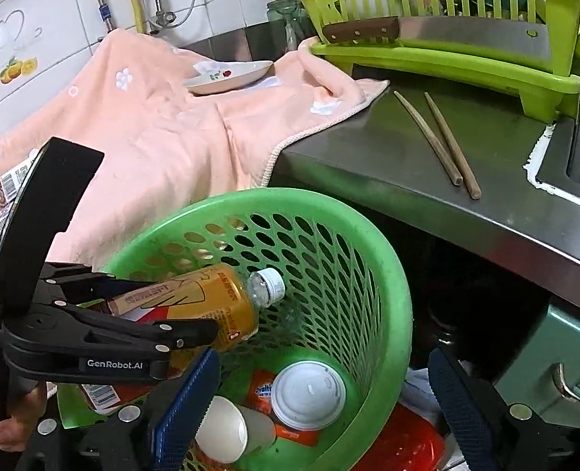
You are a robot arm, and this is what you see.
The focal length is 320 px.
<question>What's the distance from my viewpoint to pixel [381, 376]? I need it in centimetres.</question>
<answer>13.6 cm.</answer>
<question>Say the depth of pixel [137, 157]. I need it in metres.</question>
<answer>0.360 m.</answer>
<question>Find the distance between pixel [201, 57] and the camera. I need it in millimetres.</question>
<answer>649 mm.</answer>
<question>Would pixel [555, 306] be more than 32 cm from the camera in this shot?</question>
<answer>No.</answer>
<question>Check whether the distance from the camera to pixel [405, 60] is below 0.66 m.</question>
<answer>Yes.</answer>
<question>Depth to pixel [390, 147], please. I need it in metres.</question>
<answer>0.250 m.</answer>
